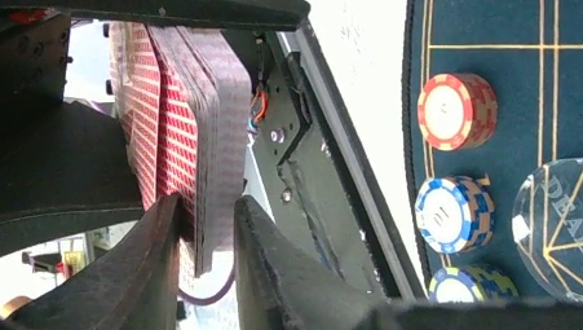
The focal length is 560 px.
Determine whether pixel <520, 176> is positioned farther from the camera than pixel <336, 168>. No
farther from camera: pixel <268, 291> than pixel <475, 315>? Yes
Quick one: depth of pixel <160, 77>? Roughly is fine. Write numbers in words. Fourteen centimetres
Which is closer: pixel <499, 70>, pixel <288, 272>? Pixel <288, 272>
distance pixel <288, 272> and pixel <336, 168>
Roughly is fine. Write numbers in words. Thirty-five centimetres
